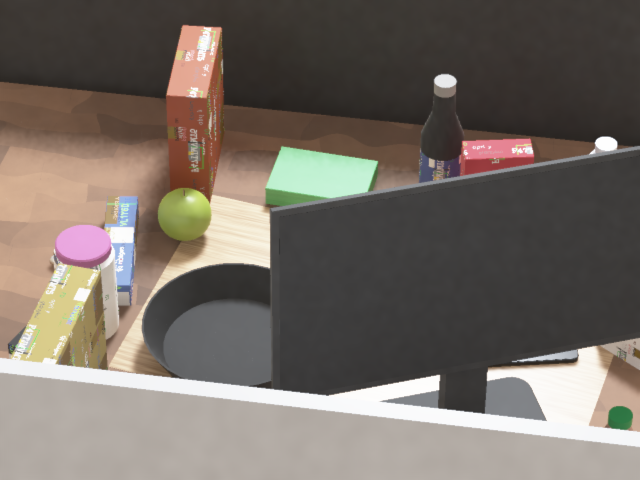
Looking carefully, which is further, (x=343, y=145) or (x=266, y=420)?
(x=343, y=145)

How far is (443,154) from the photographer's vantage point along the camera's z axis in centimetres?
333.2

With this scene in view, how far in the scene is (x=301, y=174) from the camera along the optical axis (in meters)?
3.45

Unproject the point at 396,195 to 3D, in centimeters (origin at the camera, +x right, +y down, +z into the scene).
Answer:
(8.8, -5.1, 279.1)

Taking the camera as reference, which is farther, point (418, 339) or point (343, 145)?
point (343, 145)

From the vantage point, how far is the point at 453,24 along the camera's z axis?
11.442ft

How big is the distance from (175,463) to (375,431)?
22.0 cm

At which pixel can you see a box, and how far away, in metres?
(123, 241), 3.327 metres

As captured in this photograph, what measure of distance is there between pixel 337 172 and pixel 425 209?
64.7 centimetres

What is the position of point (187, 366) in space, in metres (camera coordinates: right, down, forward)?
(-0.175, 0.167, 3.190)

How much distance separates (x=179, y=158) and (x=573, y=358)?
627 millimetres

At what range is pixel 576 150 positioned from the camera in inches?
139.41

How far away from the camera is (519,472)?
94.70 inches

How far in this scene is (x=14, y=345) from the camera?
311.9 cm

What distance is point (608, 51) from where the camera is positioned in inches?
136.85

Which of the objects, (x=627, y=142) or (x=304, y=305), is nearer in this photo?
(x=304, y=305)

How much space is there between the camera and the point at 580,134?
358.2cm

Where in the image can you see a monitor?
(456, 281)

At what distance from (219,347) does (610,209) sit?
606 mm
